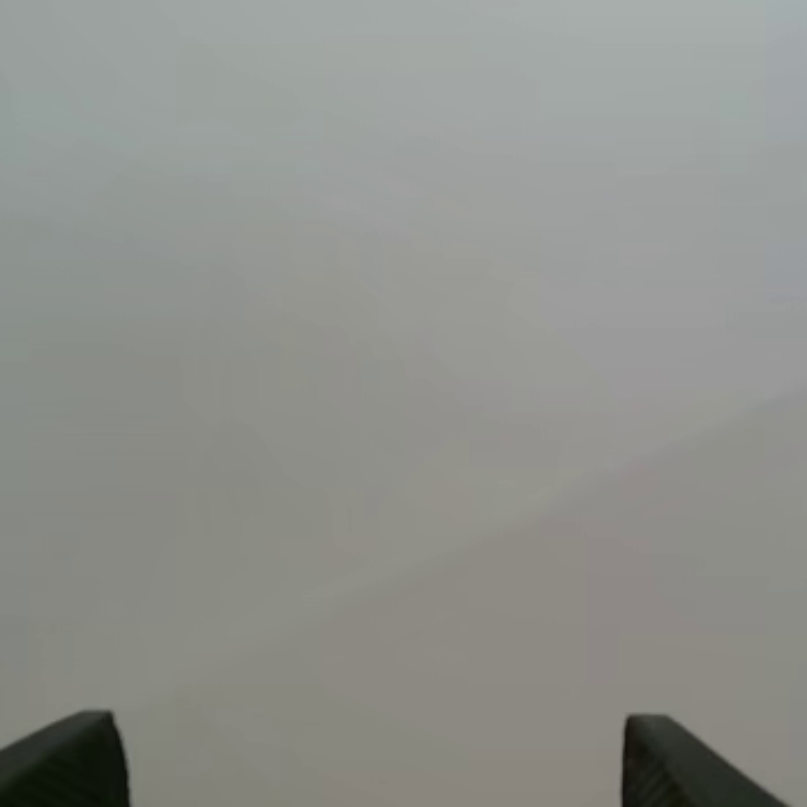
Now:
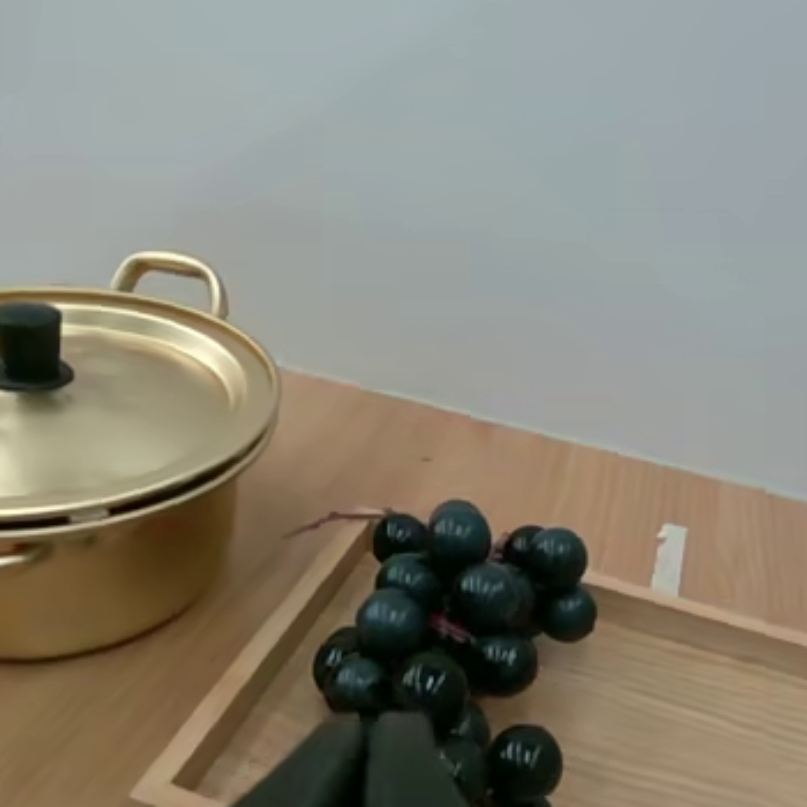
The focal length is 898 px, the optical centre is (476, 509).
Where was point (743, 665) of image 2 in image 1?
out of view
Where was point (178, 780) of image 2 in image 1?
out of view
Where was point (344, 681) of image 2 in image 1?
out of view
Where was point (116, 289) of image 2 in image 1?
out of view
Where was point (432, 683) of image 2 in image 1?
out of view
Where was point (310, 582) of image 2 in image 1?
out of view
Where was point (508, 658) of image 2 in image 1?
out of view
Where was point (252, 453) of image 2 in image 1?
out of view
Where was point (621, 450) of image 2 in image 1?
out of view
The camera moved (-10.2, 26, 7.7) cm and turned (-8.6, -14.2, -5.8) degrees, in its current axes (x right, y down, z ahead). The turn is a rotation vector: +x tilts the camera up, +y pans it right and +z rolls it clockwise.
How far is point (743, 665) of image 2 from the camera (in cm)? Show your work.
Match in image 1: out of view, so can't triangulate
Estimated depth ≈ 33.9 cm
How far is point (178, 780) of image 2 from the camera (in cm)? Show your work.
Match in image 1: out of view, so can't triangulate
Estimated depth ≈ 24.7 cm
